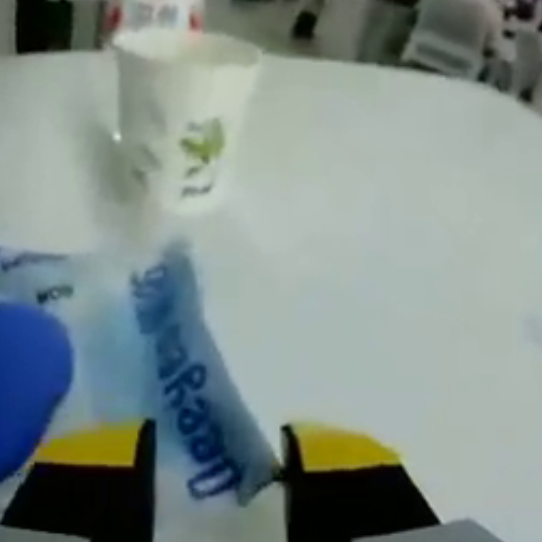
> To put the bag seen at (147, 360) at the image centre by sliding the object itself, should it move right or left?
right
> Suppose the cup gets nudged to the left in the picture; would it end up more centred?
no
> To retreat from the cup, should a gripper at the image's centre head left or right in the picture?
right
